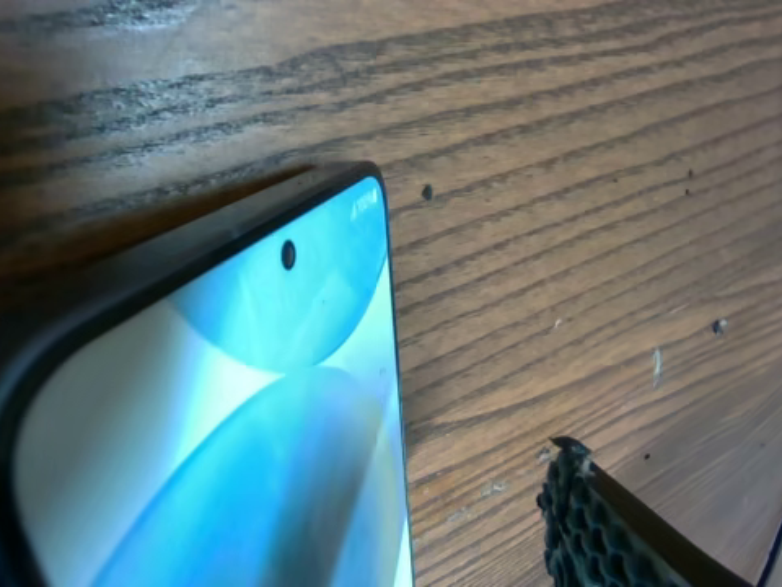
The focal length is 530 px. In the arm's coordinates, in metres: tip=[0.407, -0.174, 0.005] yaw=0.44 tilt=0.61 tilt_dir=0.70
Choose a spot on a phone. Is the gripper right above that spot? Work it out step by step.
Phone: pixel (178, 457)
Where the gripper would land: (368, 477)
Error right in the picture ~ -0.034 m
Error up in the picture ~ 0.024 m
Picture right, in the arm's axes = (cos(yaw), sin(yaw)) = (cos(0.44), sin(0.44)) = (0.905, 0.426)
Picture up, in the arm's axes = (-sin(yaw), cos(yaw)) = (-0.426, 0.905)
Move = error right * picture right + error up * picture up = -0.034 * (0.905, 0.426) + 0.024 * (-0.426, 0.905) = (-0.041, 0.007) m
Goal = tip + move = (0.407, -0.174) + (-0.041, 0.007) = (0.366, -0.167) m
Length of the move = sqrt((-0.041)**2 + 0.007**2) = 0.042 m
Lined up (within 0.02 m)? 0.042 >= 0.02, so no
